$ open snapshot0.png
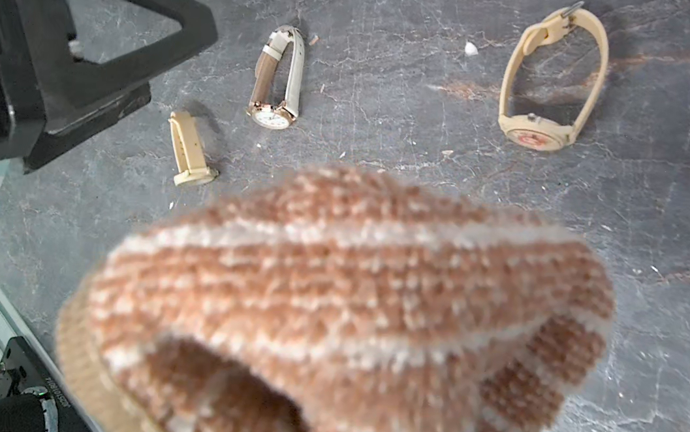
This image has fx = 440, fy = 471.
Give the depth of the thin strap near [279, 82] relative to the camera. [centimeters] 30.9
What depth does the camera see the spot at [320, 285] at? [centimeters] 5.9
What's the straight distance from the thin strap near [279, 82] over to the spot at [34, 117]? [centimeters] 17.5
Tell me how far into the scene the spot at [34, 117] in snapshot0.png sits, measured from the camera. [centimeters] 15.7
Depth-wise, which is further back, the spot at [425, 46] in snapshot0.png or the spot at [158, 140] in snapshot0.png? spot at [158, 140] in snapshot0.png
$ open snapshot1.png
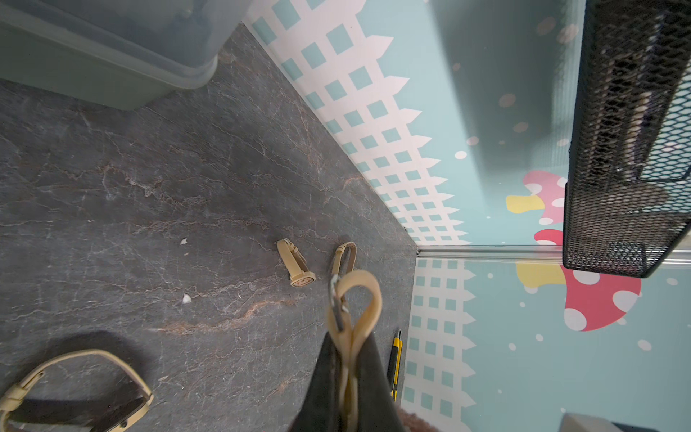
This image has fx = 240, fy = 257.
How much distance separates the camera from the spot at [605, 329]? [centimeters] 53.7
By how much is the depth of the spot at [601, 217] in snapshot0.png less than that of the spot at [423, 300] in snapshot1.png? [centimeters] 57.4
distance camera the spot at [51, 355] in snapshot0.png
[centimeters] 45.3
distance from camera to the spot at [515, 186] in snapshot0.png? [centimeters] 22.6
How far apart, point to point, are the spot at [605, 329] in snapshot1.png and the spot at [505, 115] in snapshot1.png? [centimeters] 53.0
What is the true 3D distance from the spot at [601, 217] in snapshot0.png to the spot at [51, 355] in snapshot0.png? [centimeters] 50.2
